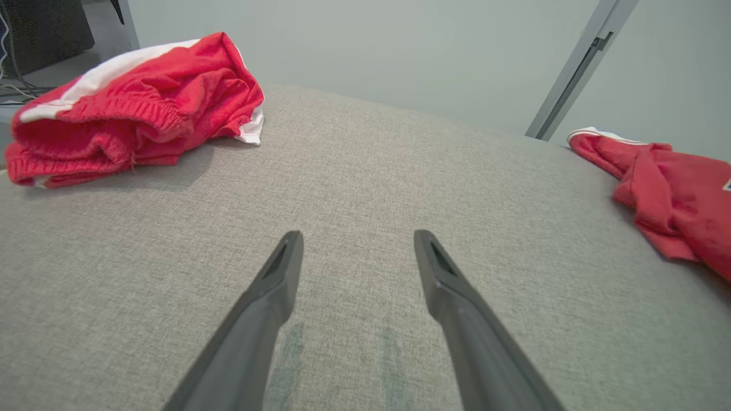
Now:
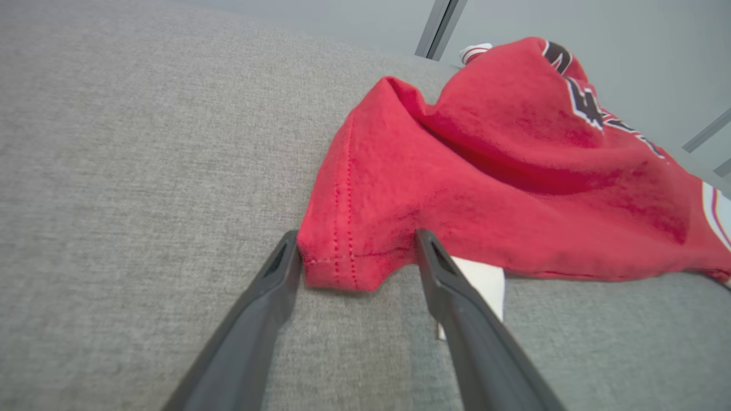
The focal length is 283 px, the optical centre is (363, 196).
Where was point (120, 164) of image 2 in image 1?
[381, 212]
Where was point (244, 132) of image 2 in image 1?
[437, 200]
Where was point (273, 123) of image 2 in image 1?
[452, 195]
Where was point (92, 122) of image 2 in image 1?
[360, 187]
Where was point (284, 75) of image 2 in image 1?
[449, 161]
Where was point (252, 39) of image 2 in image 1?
[421, 132]
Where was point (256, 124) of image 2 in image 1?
[442, 195]
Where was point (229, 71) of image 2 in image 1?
[417, 158]
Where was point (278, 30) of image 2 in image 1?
[434, 124]
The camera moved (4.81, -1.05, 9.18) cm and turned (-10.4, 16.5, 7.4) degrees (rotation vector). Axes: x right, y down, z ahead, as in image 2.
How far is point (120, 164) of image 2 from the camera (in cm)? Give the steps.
In image 1: (381, 212)
Lens distortion: small
Without the rotation = (381, 212) rotated by (10.4, -16.5, -7.4) degrees = (297, 163)
Parallax in x = 297 - 120 = 177 px
Pixels from centre = 297 - 363 = -66 px
Depth = (focal length * move right - pixels from centre * move ahead) / parallax = (283 * 4.81 - (-66) * 9.18) / 177 = (1361.23 - (-605.88)) / 177 = 1967.11 / 177 = 11.1 cm
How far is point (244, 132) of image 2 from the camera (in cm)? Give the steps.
In image 1: (437, 200)
Lens distortion: small
Without the rotation = (437, 200) rotated by (10.4, -16.5, -7.4) degrees = (351, 144)
Parallax in x = 351 - 244 = 107 px
Pixels from centre = 351 - 363 = -12 px
Depth = (focal length * move right - pixels from centre * move ahead) / parallax = (283 * 4.81 - (-12) * 9.18) / 107 = (1361.23 - (-110.16)) / 107 = 1471.39 / 107 = 13.8 cm
